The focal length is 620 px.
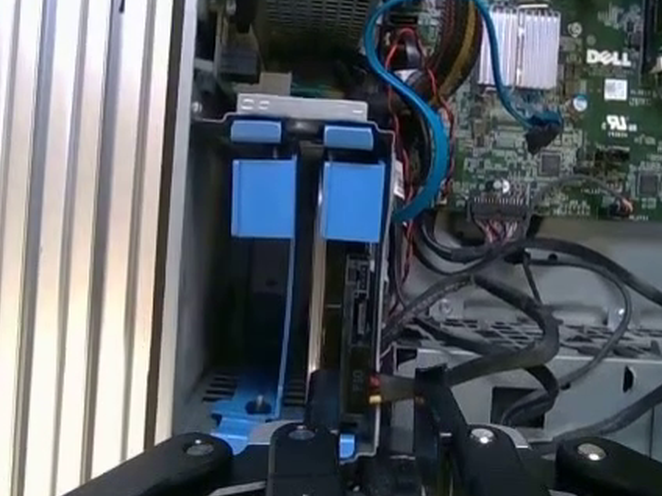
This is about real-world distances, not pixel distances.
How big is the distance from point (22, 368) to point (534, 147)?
31.5 cm

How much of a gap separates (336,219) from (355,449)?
78mm

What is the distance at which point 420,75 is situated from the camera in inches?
11.35

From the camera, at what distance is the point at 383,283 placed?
0.219 metres

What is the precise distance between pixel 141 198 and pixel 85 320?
77 mm

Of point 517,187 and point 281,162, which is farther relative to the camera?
point 517,187

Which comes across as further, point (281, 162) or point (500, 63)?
point (500, 63)

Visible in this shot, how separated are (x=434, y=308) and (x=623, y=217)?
0.117 m

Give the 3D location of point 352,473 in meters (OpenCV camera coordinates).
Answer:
(0.007, 0.076, 0.215)

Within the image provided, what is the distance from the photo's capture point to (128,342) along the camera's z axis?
1.172ft

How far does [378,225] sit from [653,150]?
22.6 cm

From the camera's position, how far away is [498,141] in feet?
1.128

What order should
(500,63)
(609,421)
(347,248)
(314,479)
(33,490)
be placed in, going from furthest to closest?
(33,490), (500,63), (609,421), (347,248), (314,479)

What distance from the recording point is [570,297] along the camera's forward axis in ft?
1.190

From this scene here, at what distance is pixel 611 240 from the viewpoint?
1.193 ft

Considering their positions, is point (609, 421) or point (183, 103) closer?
point (183, 103)

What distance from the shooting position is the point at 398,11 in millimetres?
328

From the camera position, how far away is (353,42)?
307 mm

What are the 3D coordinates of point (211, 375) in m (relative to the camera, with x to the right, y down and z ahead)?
(-0.056, 0.059, 0.295)

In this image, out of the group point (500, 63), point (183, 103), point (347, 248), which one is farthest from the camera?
point (500, 63)

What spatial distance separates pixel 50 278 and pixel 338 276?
21.4 cm

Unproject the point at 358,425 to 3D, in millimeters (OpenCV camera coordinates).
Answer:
(9, 60, 216)

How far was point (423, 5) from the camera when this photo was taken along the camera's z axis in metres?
0.332
